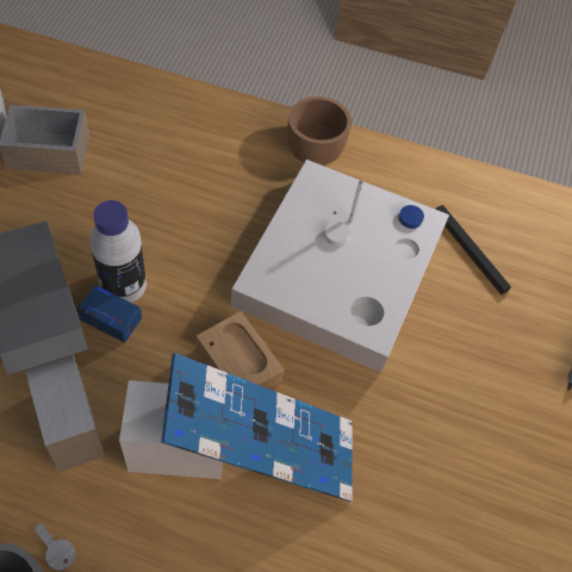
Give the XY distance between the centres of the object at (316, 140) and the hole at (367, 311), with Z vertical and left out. 24.1 cm
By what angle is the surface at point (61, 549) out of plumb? 90 deg
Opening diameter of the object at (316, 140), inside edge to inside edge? 6.0 cm
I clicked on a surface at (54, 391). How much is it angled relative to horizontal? 0 deg
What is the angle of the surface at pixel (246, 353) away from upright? 90 deg
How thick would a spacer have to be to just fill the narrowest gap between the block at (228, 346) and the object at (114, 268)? 8.1 cm
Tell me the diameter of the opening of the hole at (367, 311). 3.2 cm
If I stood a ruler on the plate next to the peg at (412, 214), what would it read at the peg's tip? 0.7 cm
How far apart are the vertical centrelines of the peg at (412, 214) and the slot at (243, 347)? 22.7 cm
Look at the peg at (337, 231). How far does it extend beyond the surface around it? 0.8 cm
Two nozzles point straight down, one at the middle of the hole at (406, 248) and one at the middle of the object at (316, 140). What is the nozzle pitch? 18.3 cm
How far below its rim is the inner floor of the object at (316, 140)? 3.6 cm
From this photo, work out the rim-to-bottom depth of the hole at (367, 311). 1.3 cm
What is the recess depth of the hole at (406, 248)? 0.4 cm
